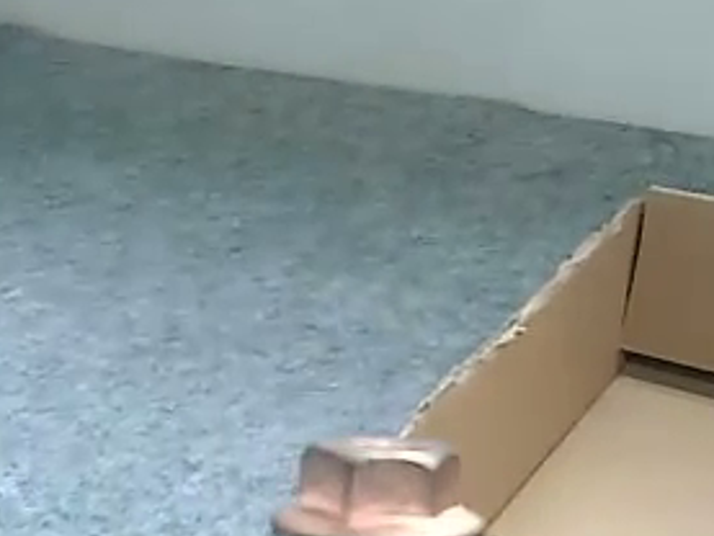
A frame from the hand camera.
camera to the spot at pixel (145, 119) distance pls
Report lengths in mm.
592 mm
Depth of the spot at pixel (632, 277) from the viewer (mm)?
345 mm
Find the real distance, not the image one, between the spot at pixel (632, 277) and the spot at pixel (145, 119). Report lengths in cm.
31.8 cm
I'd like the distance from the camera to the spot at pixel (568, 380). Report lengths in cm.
32.3 cm
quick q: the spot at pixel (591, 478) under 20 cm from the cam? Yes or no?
no
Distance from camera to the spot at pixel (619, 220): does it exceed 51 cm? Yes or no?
no
